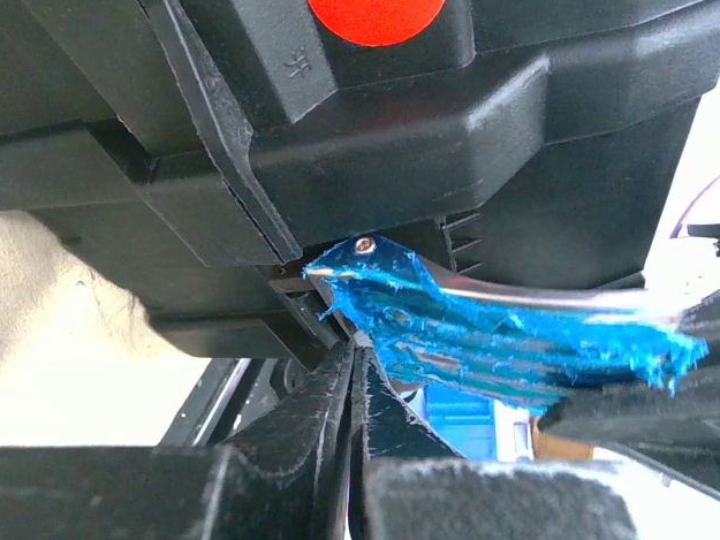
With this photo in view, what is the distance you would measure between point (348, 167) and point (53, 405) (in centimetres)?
14.7

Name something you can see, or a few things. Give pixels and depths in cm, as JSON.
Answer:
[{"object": "blue latch", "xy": [461, 327], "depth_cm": 12.0}, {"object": "box wall", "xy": [438, 154], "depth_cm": 9.5}]

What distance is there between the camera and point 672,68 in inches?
3.79

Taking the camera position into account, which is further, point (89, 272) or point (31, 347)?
point (89, 272)

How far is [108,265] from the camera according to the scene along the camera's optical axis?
0.19 metres

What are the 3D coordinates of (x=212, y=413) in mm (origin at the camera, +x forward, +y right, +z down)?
(268, -79, 77)

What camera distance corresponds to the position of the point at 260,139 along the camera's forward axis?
0.10m

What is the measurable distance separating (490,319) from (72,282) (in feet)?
0.51

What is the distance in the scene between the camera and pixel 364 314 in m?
0.13

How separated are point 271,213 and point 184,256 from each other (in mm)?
78

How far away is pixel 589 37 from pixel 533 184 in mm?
43

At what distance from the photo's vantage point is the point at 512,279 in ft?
0.53

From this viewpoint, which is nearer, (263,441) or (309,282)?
(263,441)

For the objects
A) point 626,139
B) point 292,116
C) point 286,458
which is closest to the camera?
point 286,458

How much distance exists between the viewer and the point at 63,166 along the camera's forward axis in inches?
5.05

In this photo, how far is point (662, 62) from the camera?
9.5 centimetres

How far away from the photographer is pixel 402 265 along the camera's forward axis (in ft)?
0.38

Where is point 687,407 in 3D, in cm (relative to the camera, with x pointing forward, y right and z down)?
(11.2, 7.7, 3.2)
